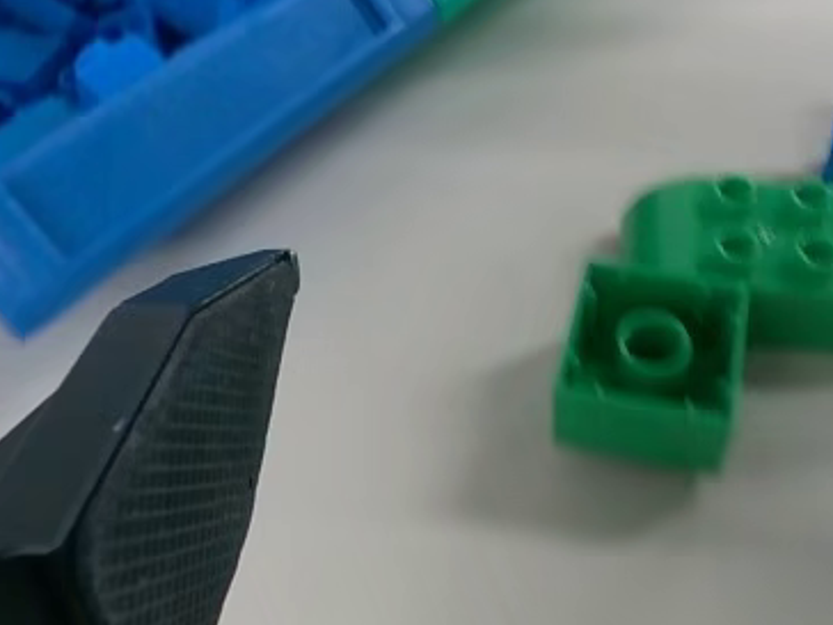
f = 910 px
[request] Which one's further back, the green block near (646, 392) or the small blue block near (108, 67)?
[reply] the small blue block
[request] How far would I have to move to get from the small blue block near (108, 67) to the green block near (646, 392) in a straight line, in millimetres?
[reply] around 158 millimetres
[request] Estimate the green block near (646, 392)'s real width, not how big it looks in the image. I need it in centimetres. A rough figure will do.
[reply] around 3 centimetres
